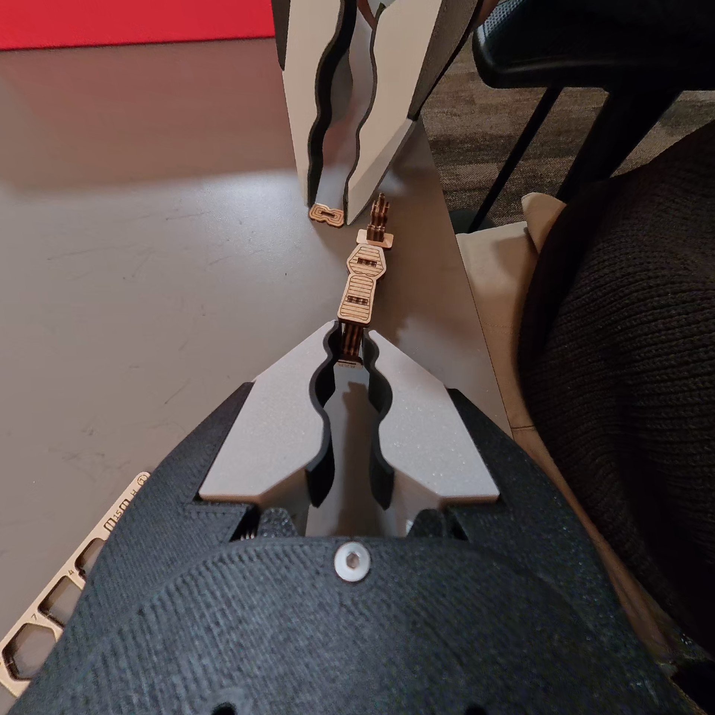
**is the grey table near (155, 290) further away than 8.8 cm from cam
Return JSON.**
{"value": true}

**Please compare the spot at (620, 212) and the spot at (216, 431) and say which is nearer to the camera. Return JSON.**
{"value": "spot at (216, 431)"}

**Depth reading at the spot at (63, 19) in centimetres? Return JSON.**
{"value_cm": 21.4}

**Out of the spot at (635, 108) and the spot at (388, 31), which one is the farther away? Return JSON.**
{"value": "spot at (635, 108)"}

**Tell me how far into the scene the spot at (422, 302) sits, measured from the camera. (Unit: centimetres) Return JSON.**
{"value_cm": 18.4}

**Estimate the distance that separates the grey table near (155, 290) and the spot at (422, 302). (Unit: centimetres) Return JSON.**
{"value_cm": 16.1}

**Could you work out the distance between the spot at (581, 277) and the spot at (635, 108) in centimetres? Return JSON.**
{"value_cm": 21.2}

